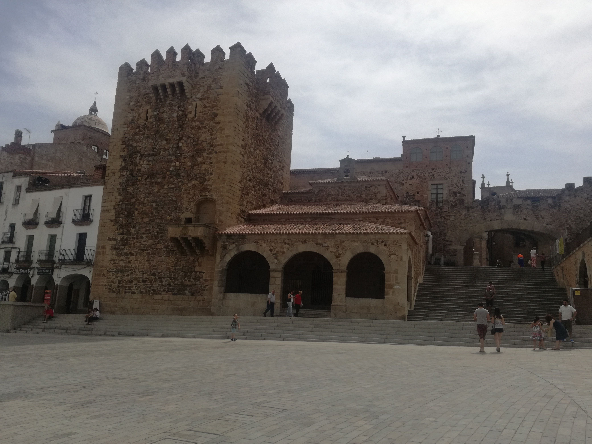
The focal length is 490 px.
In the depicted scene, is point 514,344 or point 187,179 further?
point 187,179

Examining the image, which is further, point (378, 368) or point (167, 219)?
point (167, 219)

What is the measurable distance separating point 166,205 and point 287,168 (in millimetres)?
8281

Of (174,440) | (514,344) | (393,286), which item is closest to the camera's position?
(174,440)

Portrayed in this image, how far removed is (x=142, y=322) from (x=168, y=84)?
1218 cm

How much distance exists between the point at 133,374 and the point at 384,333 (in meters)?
9.76

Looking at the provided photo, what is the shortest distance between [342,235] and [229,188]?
6.15 meters

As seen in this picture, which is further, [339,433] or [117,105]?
[117,105]

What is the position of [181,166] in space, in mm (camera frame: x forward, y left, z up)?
(23922, 5640, 2734)

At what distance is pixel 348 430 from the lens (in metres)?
4.63

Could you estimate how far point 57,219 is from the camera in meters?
29.8

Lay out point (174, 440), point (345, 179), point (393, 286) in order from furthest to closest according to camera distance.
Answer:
point (345, 179)
point (393, 286)
point (174, 440)

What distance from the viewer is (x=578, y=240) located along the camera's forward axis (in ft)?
62.2

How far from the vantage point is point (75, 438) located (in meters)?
4.36

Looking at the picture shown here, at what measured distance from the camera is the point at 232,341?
49.5 feet

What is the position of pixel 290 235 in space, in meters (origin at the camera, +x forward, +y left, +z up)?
(20.75, 0.23, -0.56)

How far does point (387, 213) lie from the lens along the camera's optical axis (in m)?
22.6

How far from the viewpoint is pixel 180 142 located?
24219 millimetres

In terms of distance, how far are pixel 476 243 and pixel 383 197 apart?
9172mm

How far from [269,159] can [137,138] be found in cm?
706

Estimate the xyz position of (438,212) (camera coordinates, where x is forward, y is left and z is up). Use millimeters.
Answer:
(32719, -9634, 610)

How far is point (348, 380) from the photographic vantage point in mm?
7410

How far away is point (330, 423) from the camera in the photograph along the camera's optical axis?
4898mm
